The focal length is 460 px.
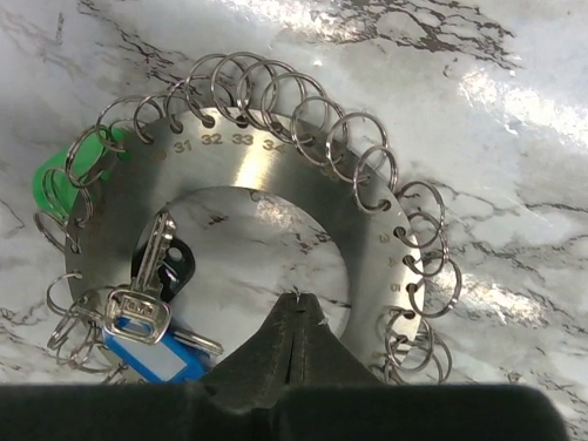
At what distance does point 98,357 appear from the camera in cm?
21.0

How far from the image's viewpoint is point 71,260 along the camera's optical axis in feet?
0.63

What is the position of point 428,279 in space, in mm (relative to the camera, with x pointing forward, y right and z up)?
(169, 50, -22)

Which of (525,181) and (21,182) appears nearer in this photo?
(525,181)

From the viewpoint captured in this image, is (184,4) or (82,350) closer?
(184,4)

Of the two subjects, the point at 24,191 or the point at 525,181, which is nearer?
the point at 525,181

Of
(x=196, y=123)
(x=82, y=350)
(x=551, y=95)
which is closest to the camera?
(x=551, y=95)

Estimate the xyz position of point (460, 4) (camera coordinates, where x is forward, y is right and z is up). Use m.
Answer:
(0.140, 0.051, 0.066)

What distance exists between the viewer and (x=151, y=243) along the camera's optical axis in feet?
0.59

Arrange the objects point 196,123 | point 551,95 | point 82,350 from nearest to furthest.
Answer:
1. point 551,95
2. point 196,123
3. point 82,350

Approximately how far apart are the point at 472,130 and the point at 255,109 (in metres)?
0.07

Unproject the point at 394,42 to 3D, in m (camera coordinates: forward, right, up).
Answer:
(0.147, 0.032, 0.056)

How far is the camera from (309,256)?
17.5 centimetres

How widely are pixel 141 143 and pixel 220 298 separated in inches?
2.63

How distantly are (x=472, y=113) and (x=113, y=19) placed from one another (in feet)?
0.41

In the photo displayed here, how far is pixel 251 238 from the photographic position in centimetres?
17.7

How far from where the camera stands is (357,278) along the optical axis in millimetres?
172

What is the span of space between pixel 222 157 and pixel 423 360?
0.363ft

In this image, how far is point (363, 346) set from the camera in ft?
0.60

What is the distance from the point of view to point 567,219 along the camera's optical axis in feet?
0.50

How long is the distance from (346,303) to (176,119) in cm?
9.2

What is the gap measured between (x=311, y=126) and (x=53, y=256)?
12.3 cm

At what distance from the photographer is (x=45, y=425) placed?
0.107 feet
